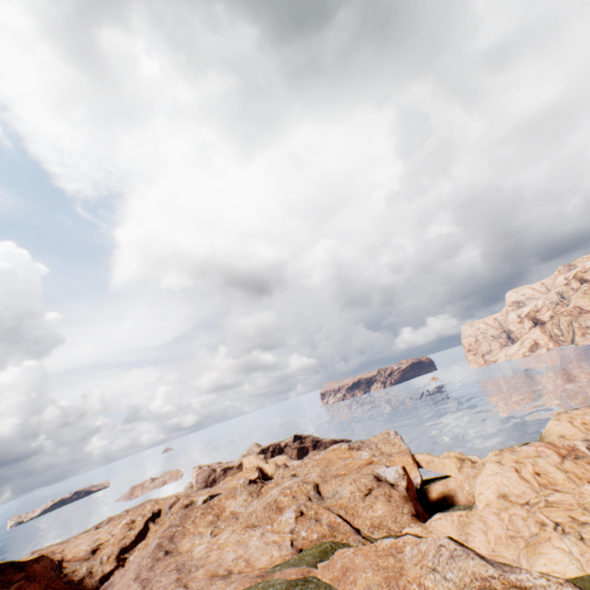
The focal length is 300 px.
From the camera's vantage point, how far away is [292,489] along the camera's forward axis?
4297 centimetres

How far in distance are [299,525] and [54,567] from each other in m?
38.3

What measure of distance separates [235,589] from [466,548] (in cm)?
1962

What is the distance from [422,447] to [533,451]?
5737 centimetres

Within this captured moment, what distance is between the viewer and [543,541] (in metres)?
18.7

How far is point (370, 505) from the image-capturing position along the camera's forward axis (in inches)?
1407

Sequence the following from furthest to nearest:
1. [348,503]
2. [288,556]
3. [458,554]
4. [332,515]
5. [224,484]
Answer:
[224,484] → [348,503] → [332,515] → [288,556] → [458,554]

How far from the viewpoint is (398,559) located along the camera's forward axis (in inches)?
796

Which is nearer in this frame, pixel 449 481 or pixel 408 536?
pixel 408 536

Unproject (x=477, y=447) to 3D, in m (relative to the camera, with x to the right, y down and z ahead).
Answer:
(42.08, 35.27, 68.19)

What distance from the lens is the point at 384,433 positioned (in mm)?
75000

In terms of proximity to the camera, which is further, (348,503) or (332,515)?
(348,503)

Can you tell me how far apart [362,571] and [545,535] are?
39.5ft

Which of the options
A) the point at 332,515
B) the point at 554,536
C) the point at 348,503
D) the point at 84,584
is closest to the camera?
the point at 554,536

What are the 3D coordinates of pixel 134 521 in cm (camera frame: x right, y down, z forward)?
(-3205, 4510, 5878)

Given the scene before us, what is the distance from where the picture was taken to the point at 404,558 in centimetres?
2002

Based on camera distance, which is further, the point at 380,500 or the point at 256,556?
the point at 380,500

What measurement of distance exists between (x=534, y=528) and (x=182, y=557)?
121 feet

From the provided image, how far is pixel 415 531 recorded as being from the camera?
25141 millimetres

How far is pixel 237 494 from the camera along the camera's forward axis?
54.0 metres

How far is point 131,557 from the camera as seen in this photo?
48344mm

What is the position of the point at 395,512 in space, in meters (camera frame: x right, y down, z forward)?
(11.39, 24.49, 33.28)

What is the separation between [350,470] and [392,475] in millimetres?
10988
